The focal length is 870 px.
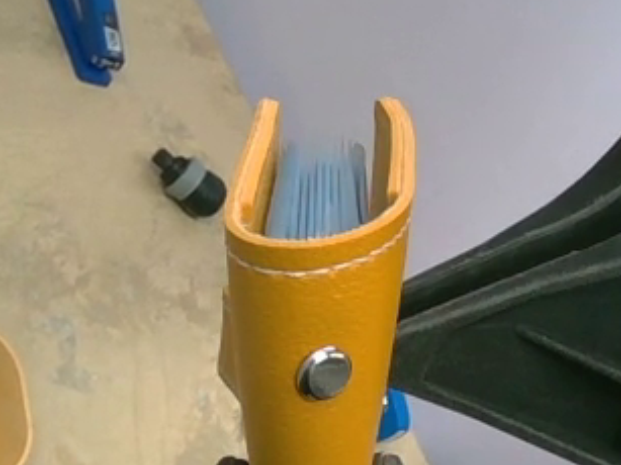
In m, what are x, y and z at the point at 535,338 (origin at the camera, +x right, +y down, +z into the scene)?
(0.054, 0.025, 0.203)

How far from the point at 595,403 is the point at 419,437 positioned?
0.666m

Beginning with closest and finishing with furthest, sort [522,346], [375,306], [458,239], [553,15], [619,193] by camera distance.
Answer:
1. [375,306]
2. [522,346]
3. [619,193]
4. [553,15]
5. [458,239]

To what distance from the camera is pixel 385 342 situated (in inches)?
4.03

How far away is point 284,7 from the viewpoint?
0.920 metres

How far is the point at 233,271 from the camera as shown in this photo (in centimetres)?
9.8

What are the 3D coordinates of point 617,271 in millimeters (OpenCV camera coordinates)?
(72, 9, 198)

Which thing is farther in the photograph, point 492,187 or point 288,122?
point 288,122

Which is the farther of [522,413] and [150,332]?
[150,332]

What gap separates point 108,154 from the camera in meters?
0.719

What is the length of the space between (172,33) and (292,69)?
123 mm

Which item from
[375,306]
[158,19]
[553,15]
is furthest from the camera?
[158,19]

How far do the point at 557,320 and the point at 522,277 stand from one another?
1.4cm

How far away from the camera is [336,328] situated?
96mm

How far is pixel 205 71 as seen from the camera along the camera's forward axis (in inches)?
35.05

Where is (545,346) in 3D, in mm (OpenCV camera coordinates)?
(56, 27, 203)

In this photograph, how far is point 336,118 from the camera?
89.2 centimetres

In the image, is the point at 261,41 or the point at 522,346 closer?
the point at 522,346

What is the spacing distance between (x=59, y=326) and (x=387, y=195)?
528mm

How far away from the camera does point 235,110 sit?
898 mm

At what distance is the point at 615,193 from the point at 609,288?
3.4 cm

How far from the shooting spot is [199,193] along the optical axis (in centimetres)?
73.6

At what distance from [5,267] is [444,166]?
0.417 metres
